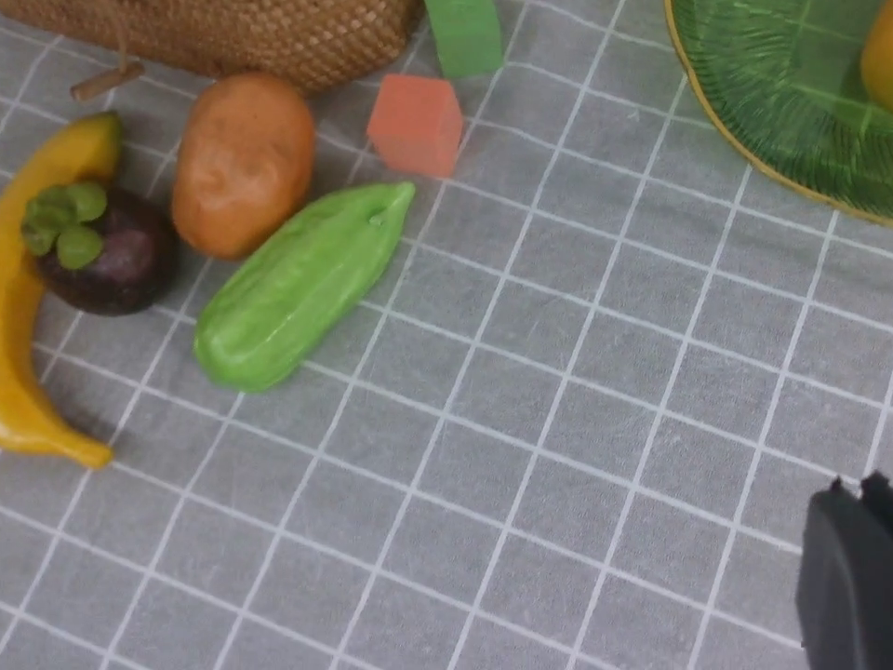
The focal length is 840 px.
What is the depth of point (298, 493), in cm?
39.4
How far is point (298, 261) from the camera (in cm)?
38.3
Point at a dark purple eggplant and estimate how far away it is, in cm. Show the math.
Position in the image: (99, 235)
Opposite edges: (92, 313), (106, 188)
Span in the image = √((106 − 92)² + (313 − 188)²) = 126 px
Physical span ≈ 5.9 cm
Distance = focal length × physical span ÷ span in the image = 840 × 5.9 ÷ 126 = 39.3 cm
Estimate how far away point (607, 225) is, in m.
0.43
